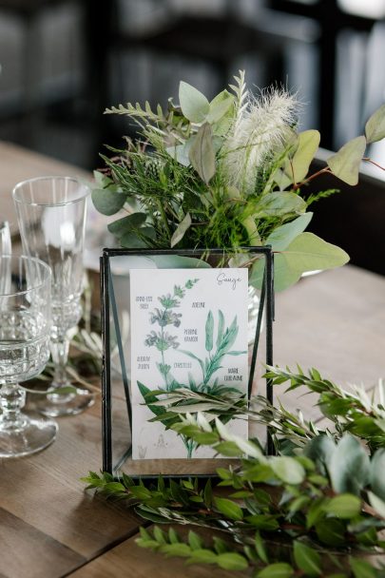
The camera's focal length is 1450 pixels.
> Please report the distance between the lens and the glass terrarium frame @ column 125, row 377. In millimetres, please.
1127 millimetres
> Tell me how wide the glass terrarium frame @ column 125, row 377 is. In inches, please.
6.0 inches
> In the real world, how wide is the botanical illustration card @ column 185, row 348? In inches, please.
3.5 inches
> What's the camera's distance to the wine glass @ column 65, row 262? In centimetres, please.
124.1 centimetres
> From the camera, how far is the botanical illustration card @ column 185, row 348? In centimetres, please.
109.4 centimetres
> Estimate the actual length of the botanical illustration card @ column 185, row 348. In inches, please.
5.7 inches
